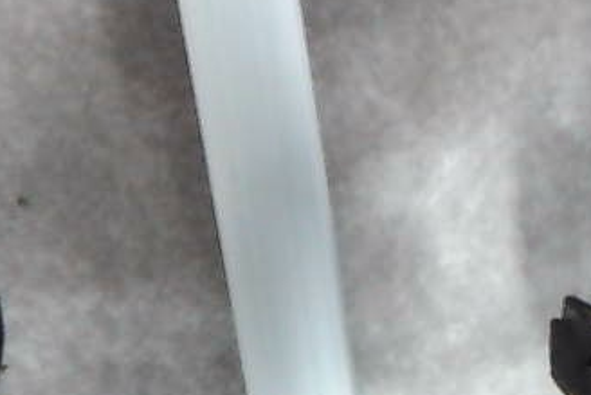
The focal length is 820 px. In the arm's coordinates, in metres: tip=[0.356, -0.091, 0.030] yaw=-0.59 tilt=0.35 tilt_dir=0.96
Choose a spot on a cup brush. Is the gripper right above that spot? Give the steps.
Cup brush: pixel (253, 183)
Going straight down, the gripper lands at: (281, 323)
Error right in the image: about -0.004 m
Error up in the image: about 0.025 m
Image right, in the arm's axes = (cos(yaw), sin(yaw)) = (cos(-0.59), sin(-0.59)) = (0.831, -0.556)
Image up, in the arm's axes = (-sin(yaw), cos(yaw)) = (0.556, 0.831)
Move = error right * image right + error up * image up = -0.004 * (0.831, -0.556) + 0.025 * (0.556, 0.831) = (0.011, 0.023) m
New position = tip + move = (0.356, -0.091) + (0.011, 0.023) = (0.367, -0.068) m
Length of the move = sqrt(0.011^2 + 0.023^2) = 0.025 m
Lined up (within 0.02 m)? 0.025 >= 0.02, so no
